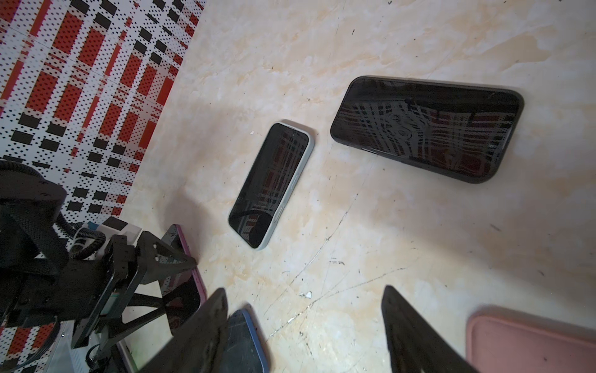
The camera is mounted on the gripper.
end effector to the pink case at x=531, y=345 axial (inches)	0.5
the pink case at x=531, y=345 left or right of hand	right
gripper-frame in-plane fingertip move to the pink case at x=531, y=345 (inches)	5.8 right / 2.3 down
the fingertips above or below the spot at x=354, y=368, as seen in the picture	above
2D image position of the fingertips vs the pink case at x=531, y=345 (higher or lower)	higher
